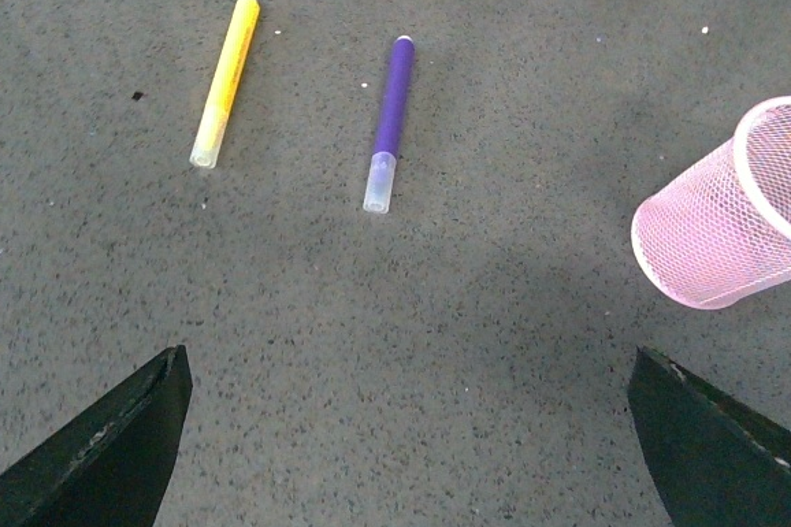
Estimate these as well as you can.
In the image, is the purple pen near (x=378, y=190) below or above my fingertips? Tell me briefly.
The purple pen near (x=378, y=190) appears above the fingertips in the image.
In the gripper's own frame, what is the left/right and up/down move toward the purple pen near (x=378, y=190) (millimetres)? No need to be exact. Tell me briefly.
You'd move 6mm right and 60mm down.
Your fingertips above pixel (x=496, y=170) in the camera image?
No.
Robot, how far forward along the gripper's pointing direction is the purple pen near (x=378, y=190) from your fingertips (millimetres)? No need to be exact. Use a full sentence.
In the gripper's forward direction, the gap from the tips to the purple pen measures 221mm.
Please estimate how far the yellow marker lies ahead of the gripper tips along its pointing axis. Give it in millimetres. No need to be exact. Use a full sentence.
The approach depth from the fingertips to the yellow marker is about 256mm.
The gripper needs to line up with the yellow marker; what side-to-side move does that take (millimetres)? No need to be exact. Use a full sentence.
In the left-right direction, the yellow marker is displaced from the claw by 91mm left.
